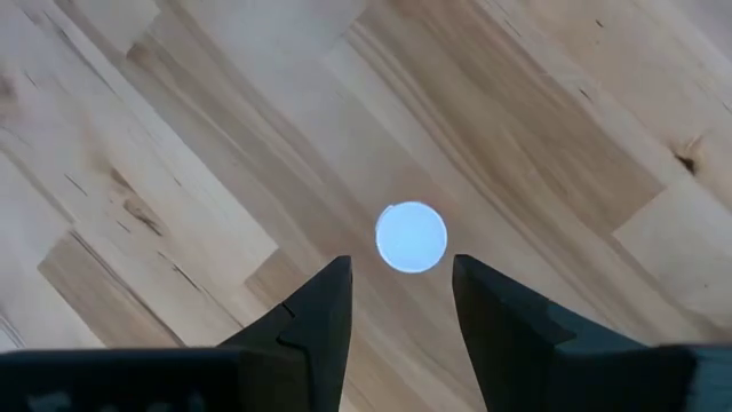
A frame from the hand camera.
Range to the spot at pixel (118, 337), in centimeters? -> 23.1 cm
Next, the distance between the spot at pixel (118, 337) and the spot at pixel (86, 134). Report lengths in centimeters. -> 12.7 cm
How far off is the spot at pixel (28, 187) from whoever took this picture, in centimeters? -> 23.2 cm
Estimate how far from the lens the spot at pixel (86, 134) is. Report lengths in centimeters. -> 22.3 cm
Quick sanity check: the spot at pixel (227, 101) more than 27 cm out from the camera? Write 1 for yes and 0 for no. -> 0
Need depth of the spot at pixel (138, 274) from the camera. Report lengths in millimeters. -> 225 mm
